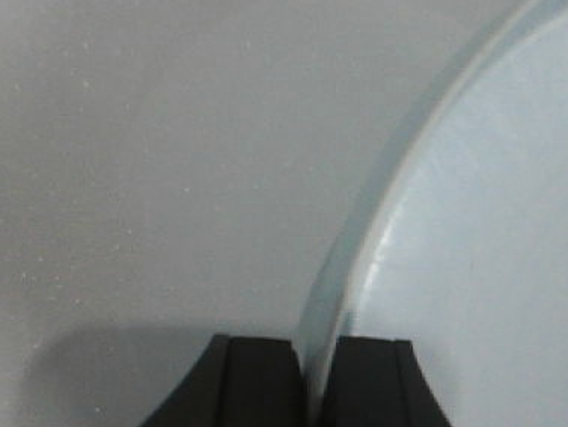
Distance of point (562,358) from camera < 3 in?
no
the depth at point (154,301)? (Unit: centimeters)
around 17.0 cm
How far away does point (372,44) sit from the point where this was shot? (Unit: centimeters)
around 18.4 cm
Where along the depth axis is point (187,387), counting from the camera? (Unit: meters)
around 0.098 m
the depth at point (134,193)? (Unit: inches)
around 6.5 in
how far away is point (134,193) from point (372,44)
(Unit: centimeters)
around 6.9 cm
